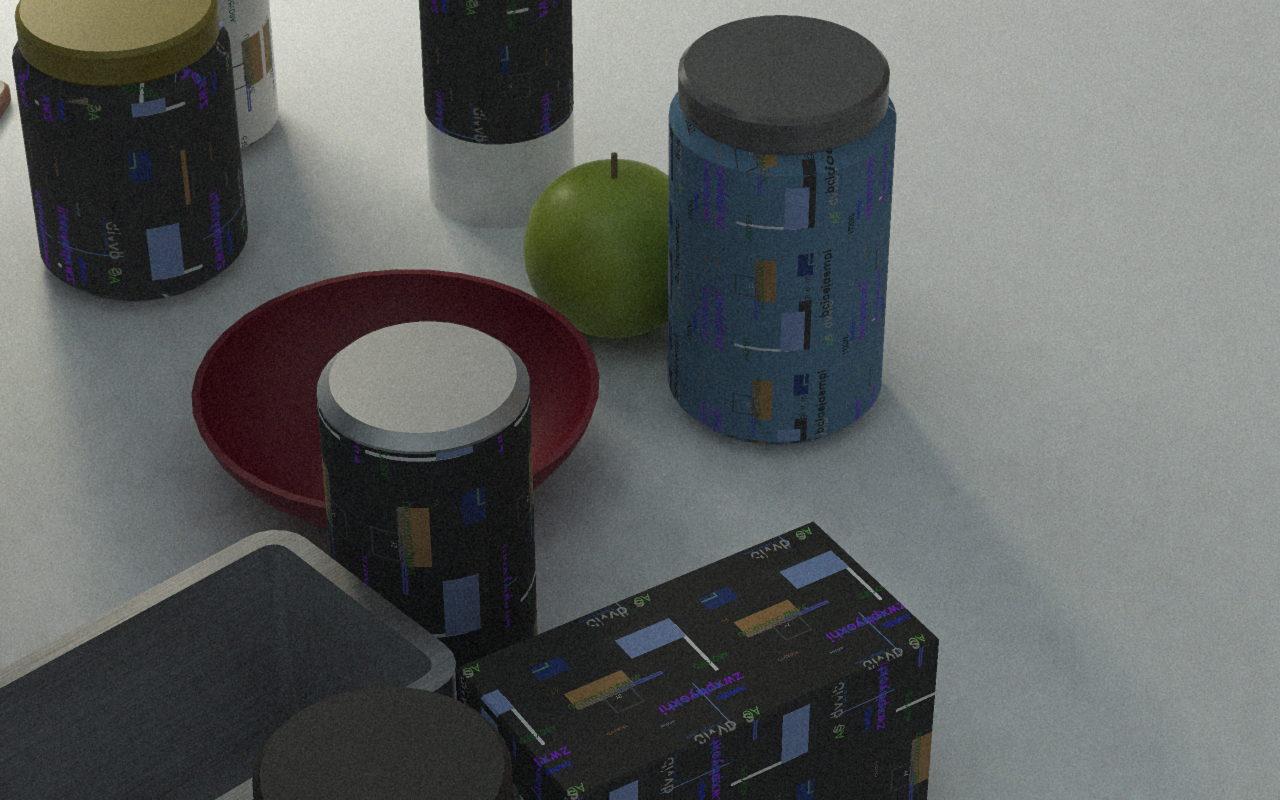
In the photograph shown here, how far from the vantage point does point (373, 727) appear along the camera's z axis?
30.85 inches

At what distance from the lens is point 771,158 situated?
1033 mm

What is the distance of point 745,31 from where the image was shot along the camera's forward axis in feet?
3.512

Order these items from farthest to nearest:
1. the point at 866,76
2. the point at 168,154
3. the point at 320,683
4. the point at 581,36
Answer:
the point at 581,36
the point at 168,154
the point at 866,76
the point at 320,683

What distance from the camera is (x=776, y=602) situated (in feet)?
3.001

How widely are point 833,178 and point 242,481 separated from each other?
228mm

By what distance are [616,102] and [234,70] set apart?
0.167 meters

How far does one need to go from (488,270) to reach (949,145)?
21.1cm

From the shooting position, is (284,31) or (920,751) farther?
(284,31)

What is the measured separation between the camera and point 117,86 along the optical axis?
112.4 cm

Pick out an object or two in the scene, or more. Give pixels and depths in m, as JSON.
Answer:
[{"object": "jar", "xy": [779, 228], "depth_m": 1.045}]

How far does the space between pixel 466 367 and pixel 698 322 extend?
0.162 m

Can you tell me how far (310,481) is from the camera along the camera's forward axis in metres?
1.086

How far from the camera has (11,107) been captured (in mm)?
1298

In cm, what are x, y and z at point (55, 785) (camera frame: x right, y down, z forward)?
(-17.8, 11.7, 92.4)

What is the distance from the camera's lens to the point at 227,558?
93.5 centimetres

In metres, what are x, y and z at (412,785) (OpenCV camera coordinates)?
(-0.057, 0.097, 0.766)
